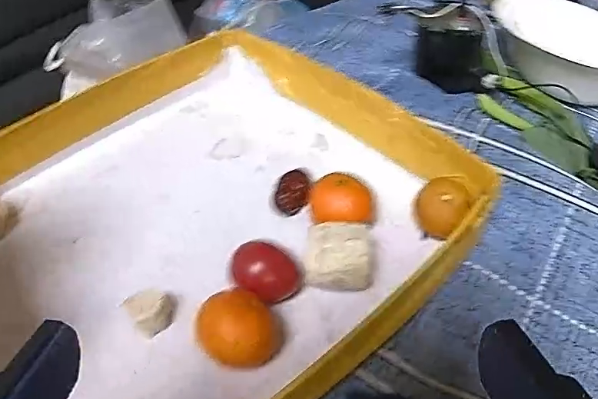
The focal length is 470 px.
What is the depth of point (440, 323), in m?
0.209
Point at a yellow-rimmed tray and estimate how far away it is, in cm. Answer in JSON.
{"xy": [54, 160], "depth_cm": 29.5}
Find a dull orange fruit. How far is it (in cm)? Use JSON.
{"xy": [237, 330], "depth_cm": 18.1}
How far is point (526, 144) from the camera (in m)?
0.287
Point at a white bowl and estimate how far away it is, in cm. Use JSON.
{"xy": [588, 35], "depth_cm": 35.3}
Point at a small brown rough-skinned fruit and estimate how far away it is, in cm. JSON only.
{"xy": [293, 184], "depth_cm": 26.0}
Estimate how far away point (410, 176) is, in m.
0.272
